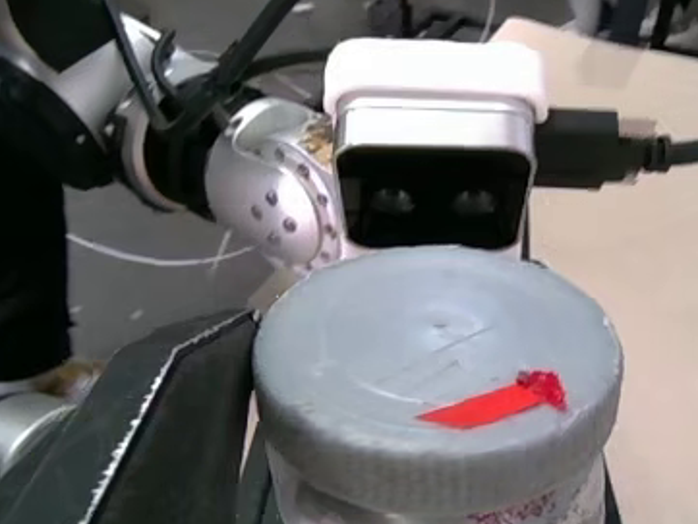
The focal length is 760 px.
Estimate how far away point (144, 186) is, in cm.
31.7
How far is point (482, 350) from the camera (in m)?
0.090
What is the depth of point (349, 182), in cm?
15.1
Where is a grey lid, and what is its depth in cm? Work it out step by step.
Location: (389, 335)
Endpoints: (256, 379), (619, 379)
Apparent span = 619 - 256 = 363 px
Actual span ≈ 4.2 cm
Distance = focal length * actual span / apparent span = 760 * 4.2 / 363 = 8.8 cm
